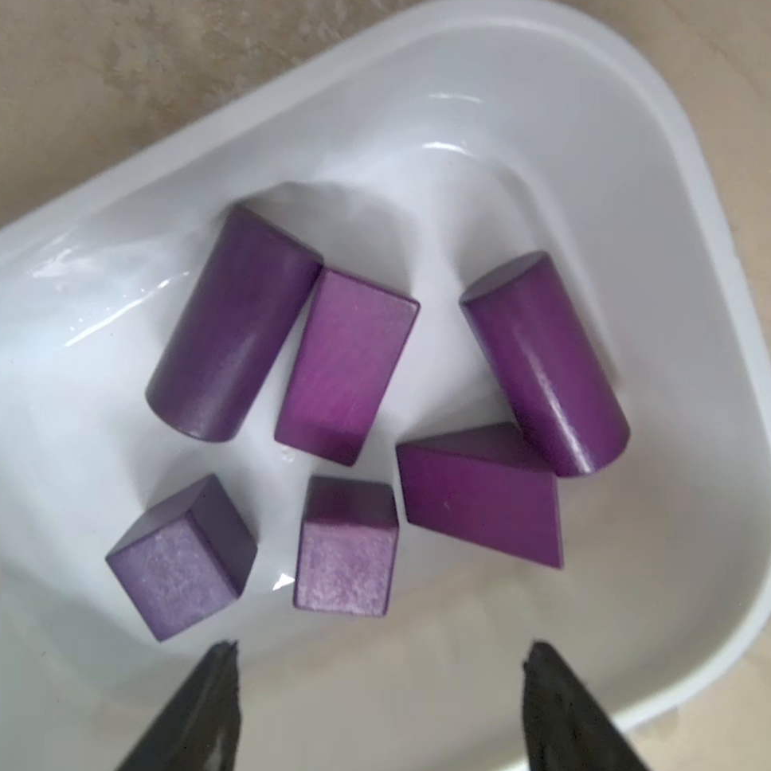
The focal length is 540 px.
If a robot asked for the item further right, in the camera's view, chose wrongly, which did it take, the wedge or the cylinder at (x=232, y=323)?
the cylinder
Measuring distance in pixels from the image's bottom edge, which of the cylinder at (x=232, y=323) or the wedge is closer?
the wedge
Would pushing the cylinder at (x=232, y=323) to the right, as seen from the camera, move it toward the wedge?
yes
